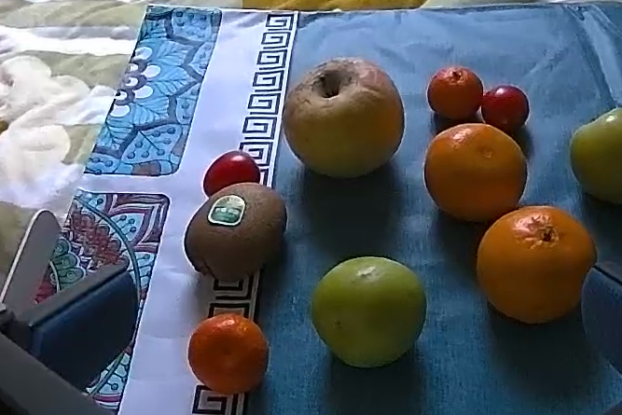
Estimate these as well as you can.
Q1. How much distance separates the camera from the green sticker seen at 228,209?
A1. 36.1 centimeters

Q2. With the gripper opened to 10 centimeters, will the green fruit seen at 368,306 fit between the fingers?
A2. yes

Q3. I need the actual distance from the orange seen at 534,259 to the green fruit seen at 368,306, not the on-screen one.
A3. 8.2 centimeters

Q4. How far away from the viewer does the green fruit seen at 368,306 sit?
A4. 30.6 centimeters

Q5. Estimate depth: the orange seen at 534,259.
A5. 31.8 centimeters

